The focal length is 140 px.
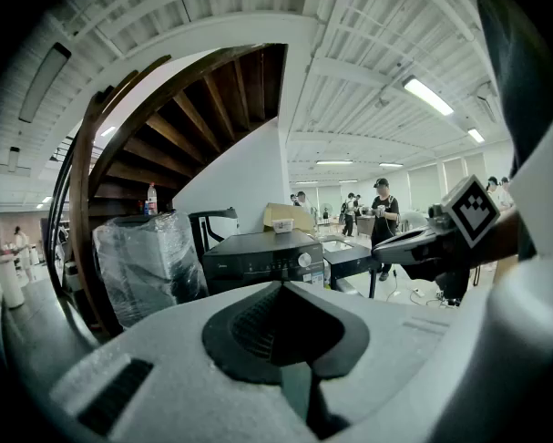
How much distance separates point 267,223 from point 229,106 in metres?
1.418

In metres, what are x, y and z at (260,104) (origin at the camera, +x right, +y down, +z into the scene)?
(-0.225, -1.511, 1.437)

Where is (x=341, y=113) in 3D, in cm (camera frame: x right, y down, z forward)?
(117.0, -196.2, 194.4)

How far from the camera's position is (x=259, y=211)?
2.039 metres

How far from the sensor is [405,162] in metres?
3.973

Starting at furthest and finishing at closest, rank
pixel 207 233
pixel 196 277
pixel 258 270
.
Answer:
pixel 207 233
pixel 196 277
pixel 258 270

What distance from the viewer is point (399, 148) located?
2960 millimetres

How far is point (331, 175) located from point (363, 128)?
258.0 centimetres

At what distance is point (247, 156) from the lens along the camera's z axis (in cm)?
193.0

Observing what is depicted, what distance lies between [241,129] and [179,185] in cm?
125.8

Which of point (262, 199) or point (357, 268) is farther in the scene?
point (262, 199)

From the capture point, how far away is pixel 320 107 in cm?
181.1

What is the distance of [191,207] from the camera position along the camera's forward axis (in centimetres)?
189.1

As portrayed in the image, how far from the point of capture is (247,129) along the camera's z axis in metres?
1.820

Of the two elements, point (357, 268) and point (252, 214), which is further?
point (252, 214)

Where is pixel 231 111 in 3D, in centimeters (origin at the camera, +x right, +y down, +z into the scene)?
(-55.4, -132.4, 135.0)

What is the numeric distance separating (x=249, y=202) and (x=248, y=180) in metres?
0.327

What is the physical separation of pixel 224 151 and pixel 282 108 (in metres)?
1.043

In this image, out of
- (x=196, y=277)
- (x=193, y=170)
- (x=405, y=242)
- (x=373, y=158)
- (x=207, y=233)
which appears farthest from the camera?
(x=373, y=158)

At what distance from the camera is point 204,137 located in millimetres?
1333

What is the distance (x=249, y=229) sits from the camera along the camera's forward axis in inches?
79.95

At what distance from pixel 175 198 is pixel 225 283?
1.914 meters

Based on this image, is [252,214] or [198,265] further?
[252,214]
